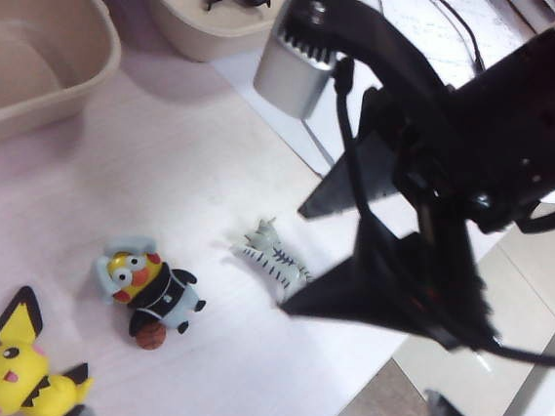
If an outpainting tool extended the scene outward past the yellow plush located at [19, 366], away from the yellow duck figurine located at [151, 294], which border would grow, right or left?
left
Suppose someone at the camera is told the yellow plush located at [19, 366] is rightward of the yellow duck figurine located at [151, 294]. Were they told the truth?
no
